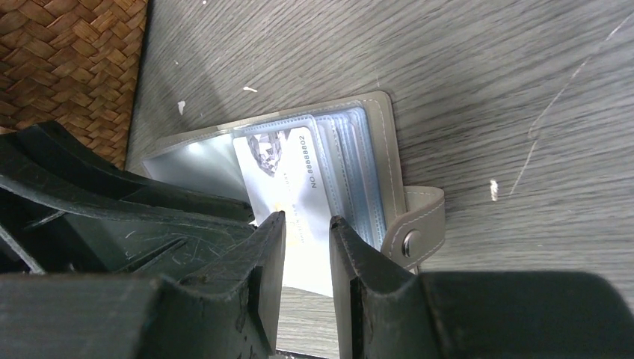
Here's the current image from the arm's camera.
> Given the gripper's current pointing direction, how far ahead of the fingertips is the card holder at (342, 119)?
2.3 cm.
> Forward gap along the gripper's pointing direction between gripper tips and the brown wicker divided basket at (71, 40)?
8.4 cm.
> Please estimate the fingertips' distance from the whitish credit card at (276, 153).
3.6 cm.
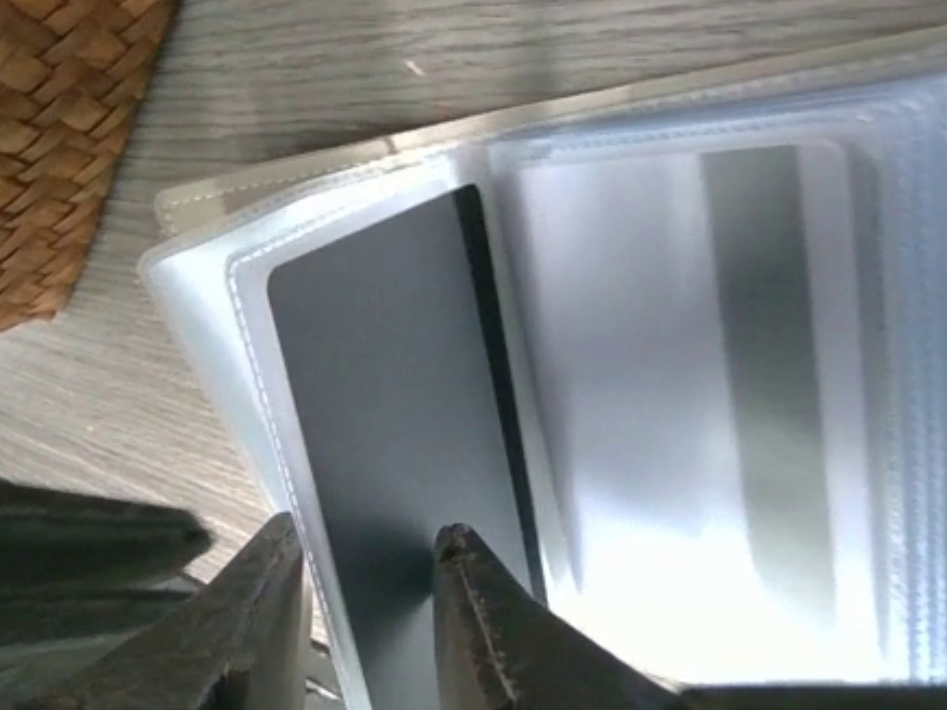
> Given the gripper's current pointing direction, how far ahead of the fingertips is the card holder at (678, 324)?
1.5 cm.
